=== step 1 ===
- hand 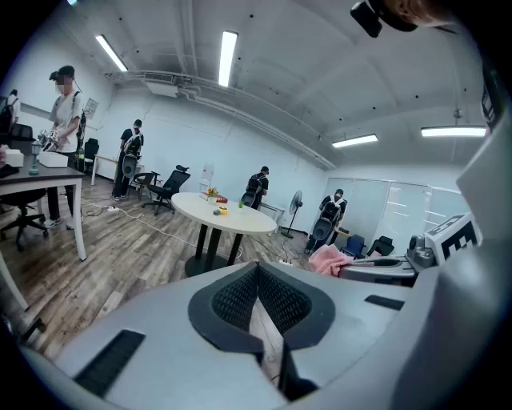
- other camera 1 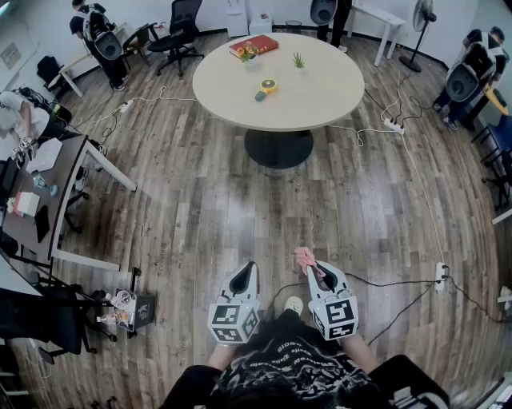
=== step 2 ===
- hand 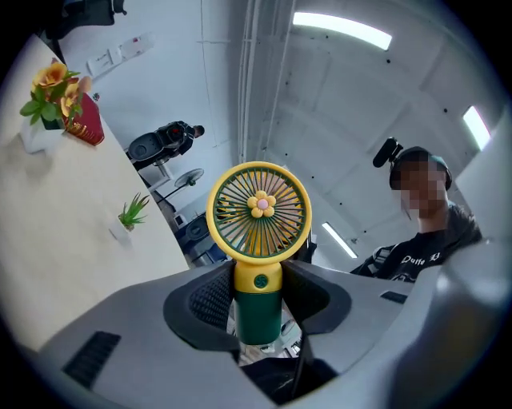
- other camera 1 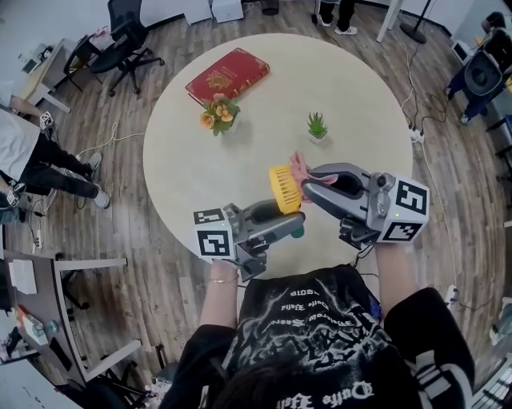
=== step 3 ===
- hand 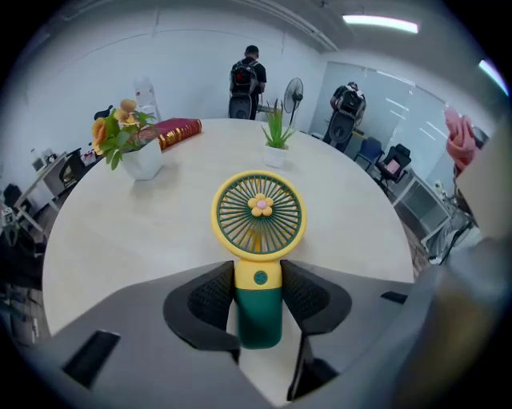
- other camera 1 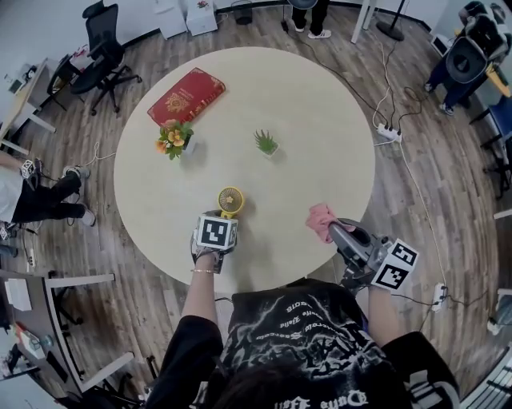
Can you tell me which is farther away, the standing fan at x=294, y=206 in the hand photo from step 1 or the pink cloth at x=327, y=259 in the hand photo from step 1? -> the standing fan
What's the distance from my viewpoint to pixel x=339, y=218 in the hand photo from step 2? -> approx. 3.44 m
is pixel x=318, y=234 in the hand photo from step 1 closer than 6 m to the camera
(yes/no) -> yes
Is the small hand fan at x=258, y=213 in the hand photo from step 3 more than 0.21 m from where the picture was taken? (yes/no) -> no
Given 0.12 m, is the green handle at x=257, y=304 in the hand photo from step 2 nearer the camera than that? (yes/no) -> yes
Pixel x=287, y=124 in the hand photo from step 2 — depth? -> approx. 3.02 m
